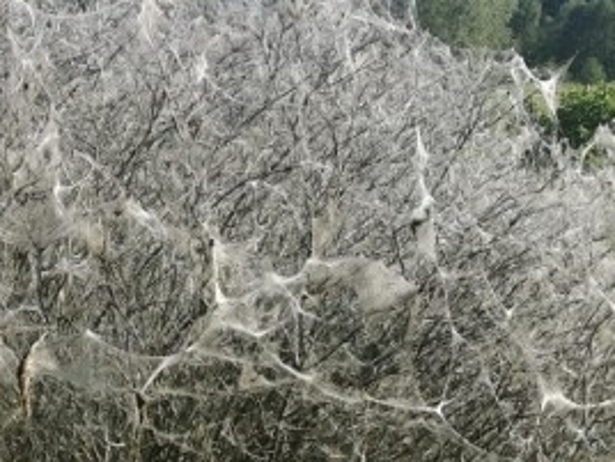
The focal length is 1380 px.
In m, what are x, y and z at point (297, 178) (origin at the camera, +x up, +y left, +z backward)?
(0.12, 0.02, -3.19)

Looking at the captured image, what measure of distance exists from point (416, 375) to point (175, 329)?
0.55 m

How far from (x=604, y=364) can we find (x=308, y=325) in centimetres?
76

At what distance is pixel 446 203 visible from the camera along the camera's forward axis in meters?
3.42

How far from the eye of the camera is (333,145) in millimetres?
3346

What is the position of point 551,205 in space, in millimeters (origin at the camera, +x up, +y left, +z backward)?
(60, -610, -3534)

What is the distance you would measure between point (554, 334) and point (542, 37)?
68.2m

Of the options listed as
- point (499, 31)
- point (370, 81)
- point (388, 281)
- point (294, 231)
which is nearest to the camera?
point (388, 281)

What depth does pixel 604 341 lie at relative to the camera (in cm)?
324

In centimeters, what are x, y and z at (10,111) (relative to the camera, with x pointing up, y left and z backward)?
(26, 66, -303)

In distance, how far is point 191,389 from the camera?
2.80 metres

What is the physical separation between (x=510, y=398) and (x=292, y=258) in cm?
58

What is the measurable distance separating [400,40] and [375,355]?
58.9 inches

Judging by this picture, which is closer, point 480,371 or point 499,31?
point 480,371

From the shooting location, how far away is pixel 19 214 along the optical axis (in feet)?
8.91

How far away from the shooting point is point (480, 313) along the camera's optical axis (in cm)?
315

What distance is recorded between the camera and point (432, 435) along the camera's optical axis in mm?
3081

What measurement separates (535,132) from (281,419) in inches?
71.4

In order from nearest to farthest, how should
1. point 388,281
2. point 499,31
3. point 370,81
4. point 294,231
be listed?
point 388,281 < point 294,231 < point 370,81 < point 499,31

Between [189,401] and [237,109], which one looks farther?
[237,109]

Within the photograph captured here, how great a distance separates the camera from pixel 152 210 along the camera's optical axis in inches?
119

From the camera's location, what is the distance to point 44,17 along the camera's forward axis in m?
3.49

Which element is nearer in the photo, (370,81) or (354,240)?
(354,240)
